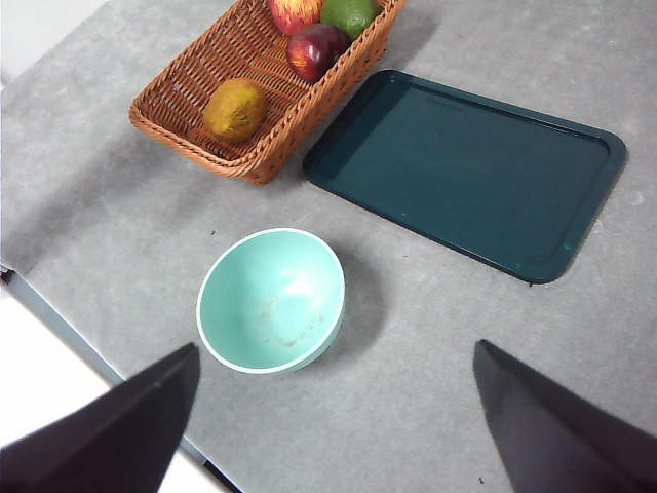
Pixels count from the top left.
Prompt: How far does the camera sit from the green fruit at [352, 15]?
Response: ~49 centimeters.

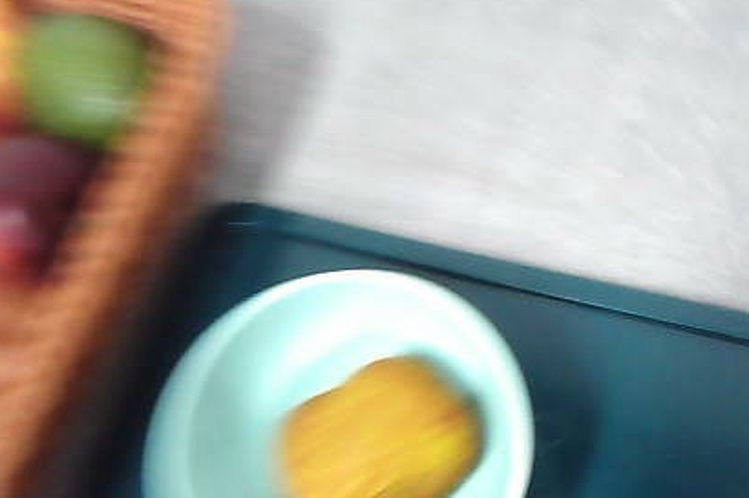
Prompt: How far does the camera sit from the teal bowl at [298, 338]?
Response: ~31 centimeters.

